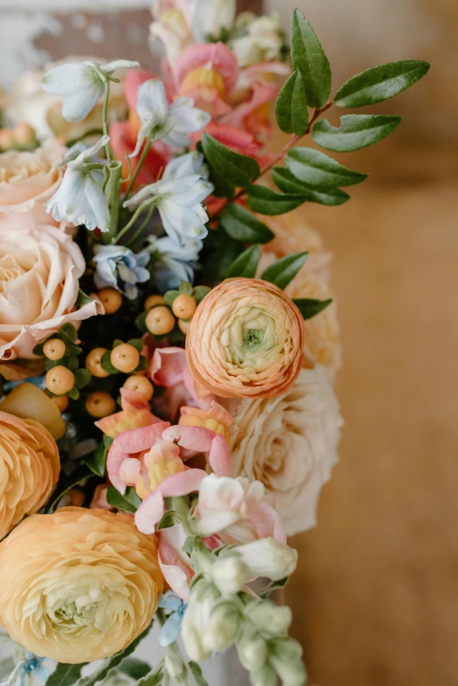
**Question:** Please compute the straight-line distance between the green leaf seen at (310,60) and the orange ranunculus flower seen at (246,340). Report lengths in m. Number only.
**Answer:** 0.126

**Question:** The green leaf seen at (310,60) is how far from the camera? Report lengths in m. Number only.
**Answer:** 0.364

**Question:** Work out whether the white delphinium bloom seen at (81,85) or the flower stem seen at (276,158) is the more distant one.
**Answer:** flower stem

